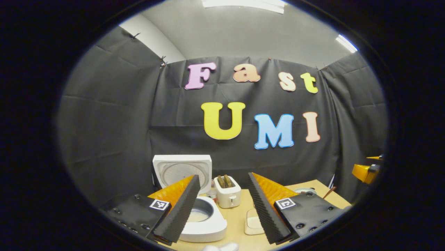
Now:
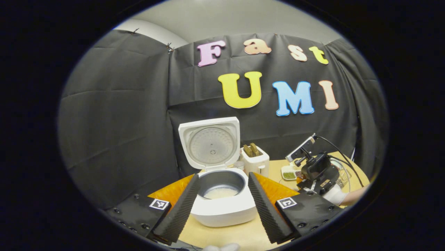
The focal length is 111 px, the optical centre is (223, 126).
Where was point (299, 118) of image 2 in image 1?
[278, 150]
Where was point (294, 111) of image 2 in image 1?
[273, 145]
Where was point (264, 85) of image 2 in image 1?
[246, 117]
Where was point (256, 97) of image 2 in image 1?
[236, 129]
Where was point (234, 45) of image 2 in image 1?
[224, 69]
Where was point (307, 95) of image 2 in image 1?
[288, 128]
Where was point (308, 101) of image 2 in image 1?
[288, 135]
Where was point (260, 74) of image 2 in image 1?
[243, 106]
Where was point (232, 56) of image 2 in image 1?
[220, 82]
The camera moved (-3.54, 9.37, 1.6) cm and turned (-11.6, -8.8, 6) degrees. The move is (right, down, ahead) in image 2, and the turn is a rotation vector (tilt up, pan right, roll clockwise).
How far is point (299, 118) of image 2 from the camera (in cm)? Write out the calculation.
Same point in image 1: (278, 150)
Lens distortion: too large to triangulate
Depth by eye ≈ 79.1 cm
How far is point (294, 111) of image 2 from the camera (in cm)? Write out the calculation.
Same point in image 1: (273, 145)
Lens distortion: too large to triangulate
Depth by eye ≈ 78.6 cm
